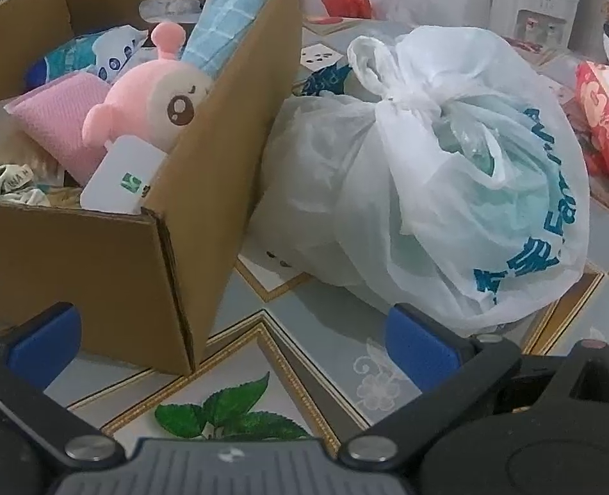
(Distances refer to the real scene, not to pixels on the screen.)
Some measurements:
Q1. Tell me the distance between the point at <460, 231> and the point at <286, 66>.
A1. ~21.6 cm

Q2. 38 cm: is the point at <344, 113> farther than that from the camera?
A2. no

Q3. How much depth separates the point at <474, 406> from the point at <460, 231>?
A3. ~16.1 cm

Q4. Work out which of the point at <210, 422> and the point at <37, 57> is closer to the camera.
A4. the point at <210, 422>

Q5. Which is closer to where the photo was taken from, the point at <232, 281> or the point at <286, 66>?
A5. the point at <232, 281>

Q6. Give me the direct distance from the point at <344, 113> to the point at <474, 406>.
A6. ~23.0 cm

